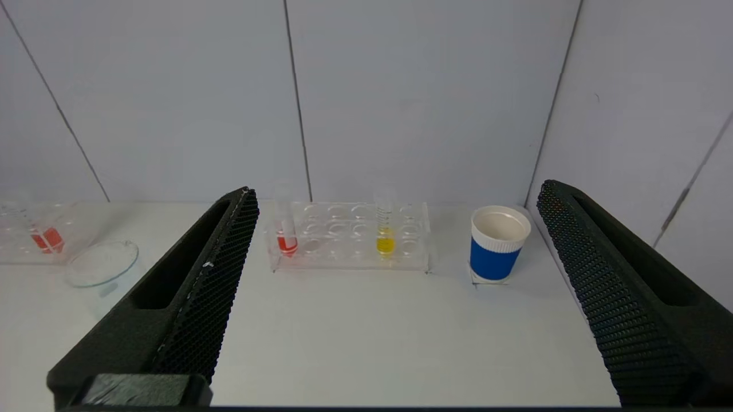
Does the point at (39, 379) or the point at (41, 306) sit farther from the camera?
the point at (41, 306)

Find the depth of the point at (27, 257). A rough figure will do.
58cm

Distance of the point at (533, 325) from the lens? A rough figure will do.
47cm

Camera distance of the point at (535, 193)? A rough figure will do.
64cm

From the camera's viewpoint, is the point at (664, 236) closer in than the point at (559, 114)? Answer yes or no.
yes

